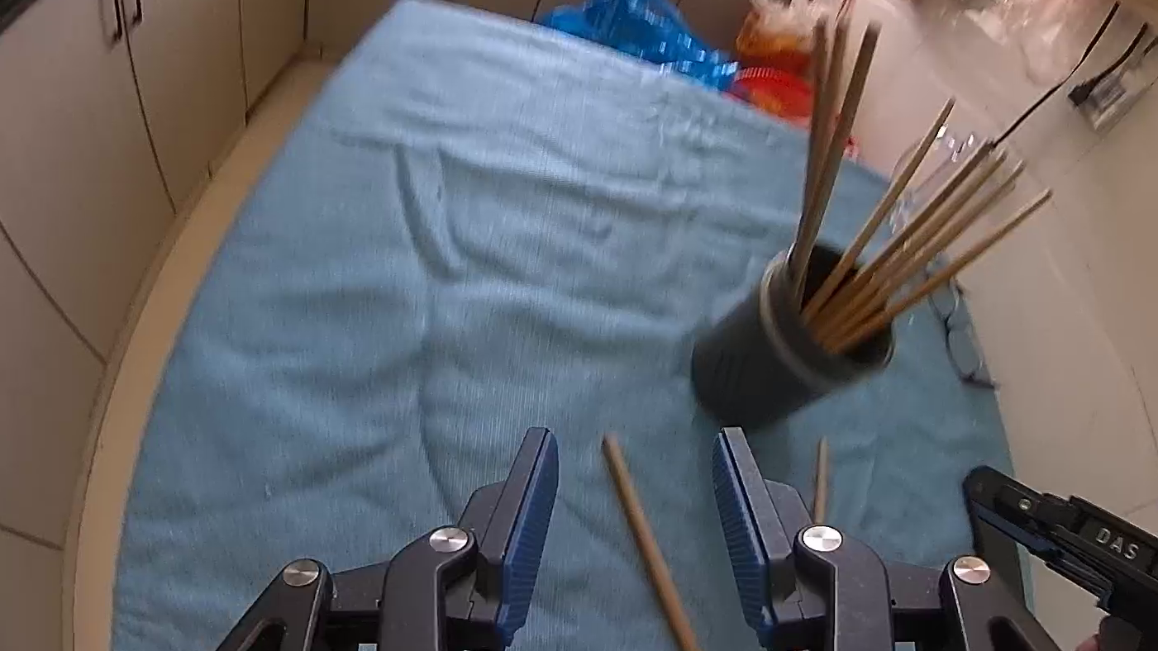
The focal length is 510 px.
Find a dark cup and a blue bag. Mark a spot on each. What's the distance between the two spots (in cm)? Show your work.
Dark cup: at (757, 366), depth: about 26.2 cm
Blue bag: at (624, 16), depth: about 77.1 cm
Offset in the image plane: about 54.5 cm
Depth offset = 77.1 - 26.2 = 50.9 cm
Distance = sqrt(offset in the image plane^2 + depth offset^2) = sqrt(54.5^2 + 50.9^2) = 74.6 cm
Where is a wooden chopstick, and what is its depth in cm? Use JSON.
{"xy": [647, 545], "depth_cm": 24.1}
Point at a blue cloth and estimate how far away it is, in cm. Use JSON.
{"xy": [500, 228], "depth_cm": 31.1}
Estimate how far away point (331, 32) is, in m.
1.195
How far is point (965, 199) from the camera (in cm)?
24.4
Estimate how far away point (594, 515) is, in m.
0.243
